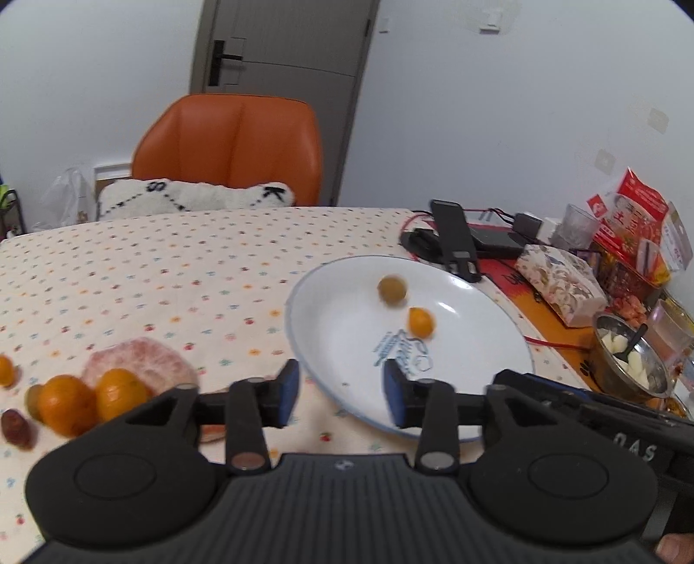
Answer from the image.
Checking: how far is the tabletop at pixel x=152, y=269 from my camera right now? Measure in cm.
About 30.5 centimeters

Depth to the white plate at pixel x=343, y=313, please. Measure in cm.
About 28.9 centimeters

Any idea how far point x=397, y=387 is from point x=597, y=131? Measure in cm.
About 90.4 centimeters

What distance separates point x=597, y=131 from the camera? Measure in cm.
About 56.6 centimeters

Is it the case that point x=397, y=387 lies farther from the camera than point x=553, y=272? Yes or no?
No

Estimate the distance that separates the white plate at pixel x=343, y=313 and point x=481, y=80. Measure in cm.
About 105.8 centimeters

